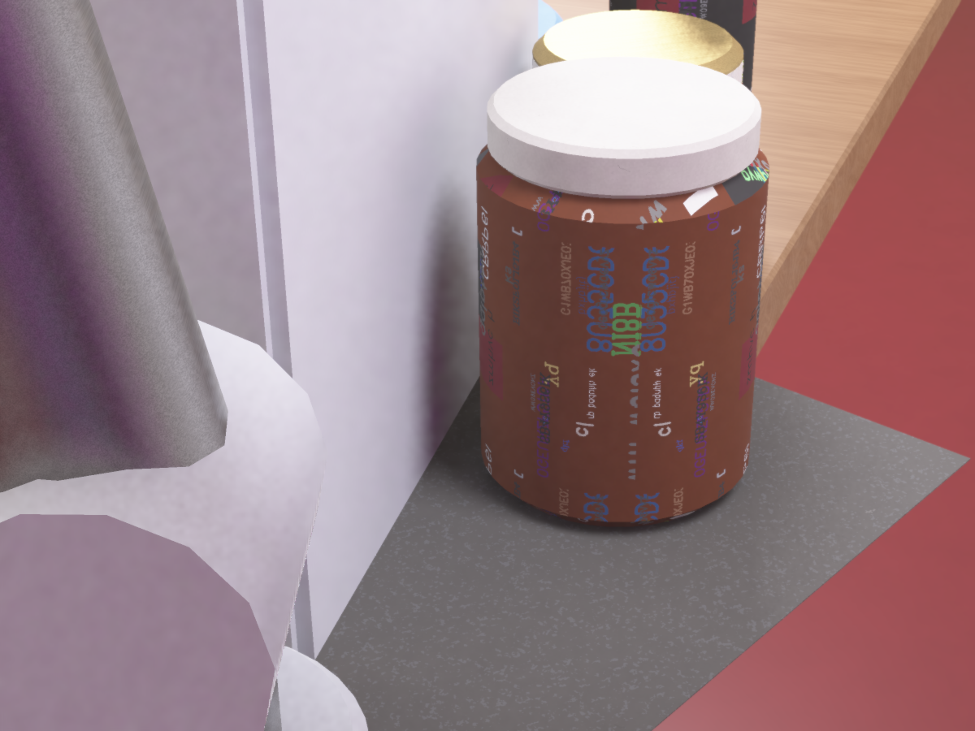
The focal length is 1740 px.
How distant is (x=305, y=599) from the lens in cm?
47.7

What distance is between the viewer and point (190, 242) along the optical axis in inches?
16.80

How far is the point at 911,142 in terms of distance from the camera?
2.98 meters

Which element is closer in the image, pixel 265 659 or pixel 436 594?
pixel 265 659

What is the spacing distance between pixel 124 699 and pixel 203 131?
13.8cm

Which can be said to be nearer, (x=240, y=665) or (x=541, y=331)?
(x=240, y=665)

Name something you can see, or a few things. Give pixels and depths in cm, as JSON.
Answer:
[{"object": "jar", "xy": [619, 287], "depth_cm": 49.4}]

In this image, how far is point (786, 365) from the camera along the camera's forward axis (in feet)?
7.58

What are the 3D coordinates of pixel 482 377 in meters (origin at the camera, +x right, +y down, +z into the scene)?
(-0.002, 0.004, 0.549)

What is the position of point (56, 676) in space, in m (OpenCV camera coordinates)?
(-0.085, 0.062, 0.344)

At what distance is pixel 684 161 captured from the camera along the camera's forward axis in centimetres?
48.2

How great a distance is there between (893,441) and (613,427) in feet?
0.39

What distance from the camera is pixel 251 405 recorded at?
377 mm

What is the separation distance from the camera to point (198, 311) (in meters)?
0.44

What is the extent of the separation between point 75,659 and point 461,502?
225 mm

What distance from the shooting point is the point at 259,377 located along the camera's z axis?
15.27 inches

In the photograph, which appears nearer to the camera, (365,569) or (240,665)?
(240,665)

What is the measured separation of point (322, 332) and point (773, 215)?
0.34m
